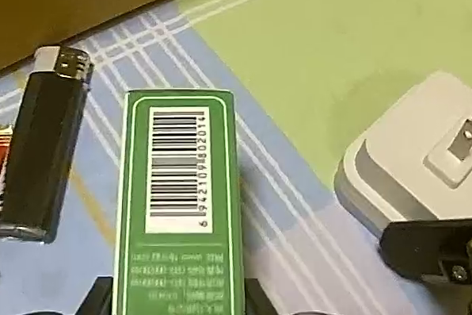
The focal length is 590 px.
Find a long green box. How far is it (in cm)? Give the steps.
Position in the image: (179, 247)
Edges: (113, 271), (244, 271)
Size in pixels = 244 - 113 = 131 px
Actual size ~ 3.0 cm
Depth = focal length * actual size / size in pixels = 590 * 3.0 / 131 = 13.5 cm
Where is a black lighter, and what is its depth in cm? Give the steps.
Position in the image: (40, 156)
Edges: (11, 137), (73, 152)
Size in pixels = sqrt((73 - 11)**2 + (152 - 137)**2) = 64 px
Actual size ~ 2.4 cm
Depth = focal length * actual size / size in pixels = 590 * 2.4 / 64 = 22.1 cm
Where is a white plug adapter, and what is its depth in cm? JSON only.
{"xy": [443, 164], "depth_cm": 17.6}
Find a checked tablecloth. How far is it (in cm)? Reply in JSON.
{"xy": [355, 25], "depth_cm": 25.4}
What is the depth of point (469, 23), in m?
0.26
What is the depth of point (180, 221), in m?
0.14
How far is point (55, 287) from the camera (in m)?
0.19
